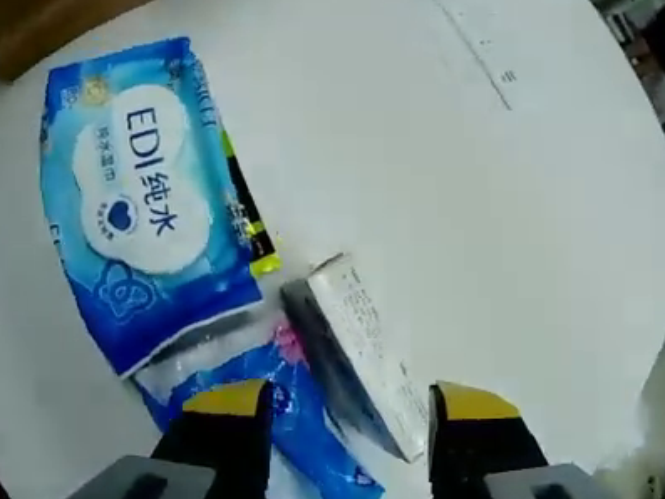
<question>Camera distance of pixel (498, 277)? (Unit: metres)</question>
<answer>It's roughly 0.278 metres from the lens.</answer>
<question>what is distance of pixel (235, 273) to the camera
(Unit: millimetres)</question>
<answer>Close to 183 millimetres.</answer>
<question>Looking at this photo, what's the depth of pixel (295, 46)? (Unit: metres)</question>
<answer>The camera is 0.251 metres from pixel (295, 46).</answer>
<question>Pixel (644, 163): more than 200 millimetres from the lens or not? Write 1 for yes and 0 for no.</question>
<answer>1</answer>
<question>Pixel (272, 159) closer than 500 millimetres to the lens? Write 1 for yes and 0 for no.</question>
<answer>1</answer>
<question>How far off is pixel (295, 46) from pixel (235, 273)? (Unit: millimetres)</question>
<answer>Somewhere around 190 millimetres.</answer>
